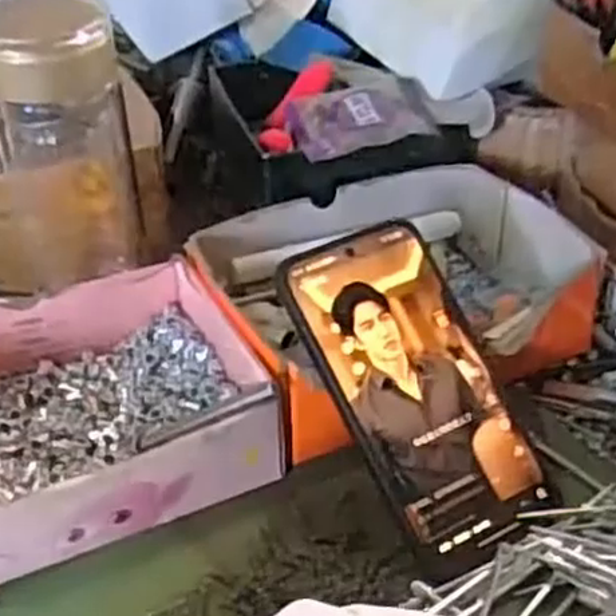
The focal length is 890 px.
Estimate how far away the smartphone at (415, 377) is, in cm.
41.2
